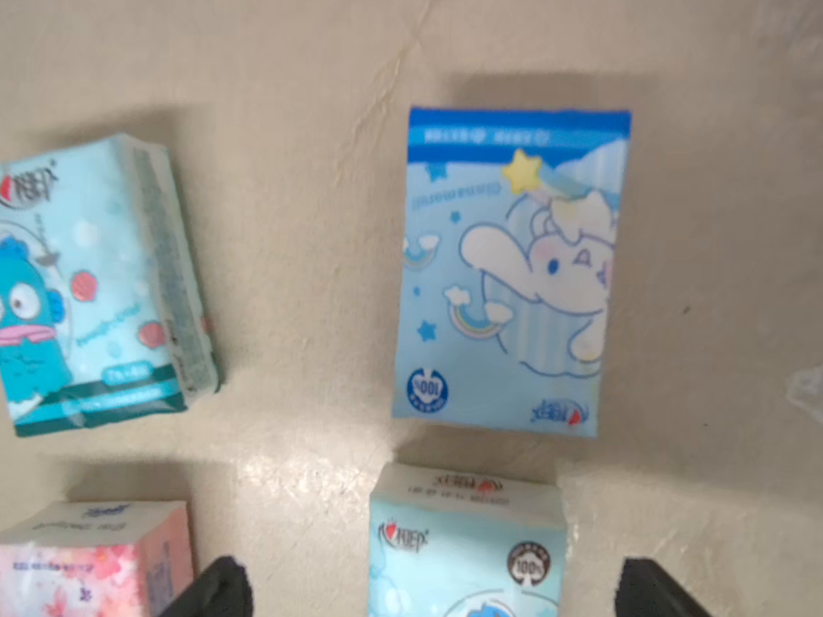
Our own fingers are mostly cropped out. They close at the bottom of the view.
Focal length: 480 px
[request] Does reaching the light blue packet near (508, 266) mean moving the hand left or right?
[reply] Right.
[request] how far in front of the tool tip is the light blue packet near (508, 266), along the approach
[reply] 1.8 inches.
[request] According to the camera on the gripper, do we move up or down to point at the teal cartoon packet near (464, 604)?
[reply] Down.
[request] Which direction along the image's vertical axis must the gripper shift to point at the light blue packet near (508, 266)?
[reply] Up.
